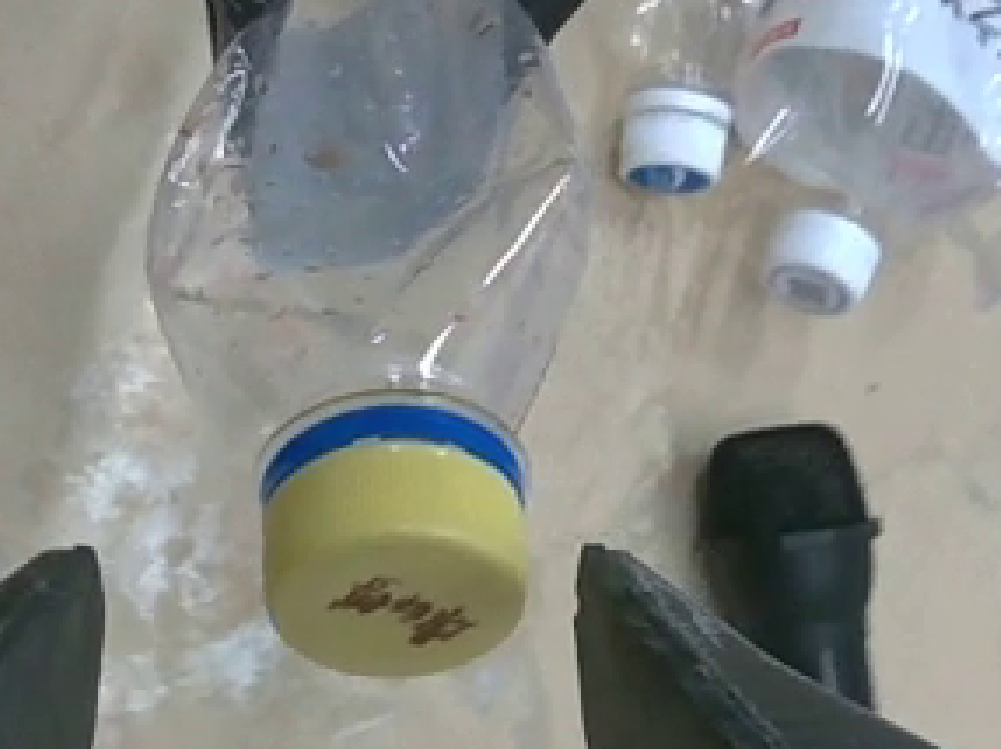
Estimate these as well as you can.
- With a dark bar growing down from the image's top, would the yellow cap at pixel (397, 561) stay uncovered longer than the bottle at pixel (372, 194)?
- yes
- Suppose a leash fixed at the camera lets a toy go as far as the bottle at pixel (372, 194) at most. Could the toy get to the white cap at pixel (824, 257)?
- no
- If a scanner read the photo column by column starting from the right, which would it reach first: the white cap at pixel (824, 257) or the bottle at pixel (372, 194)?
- the white cap
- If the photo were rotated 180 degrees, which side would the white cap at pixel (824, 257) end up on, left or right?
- left
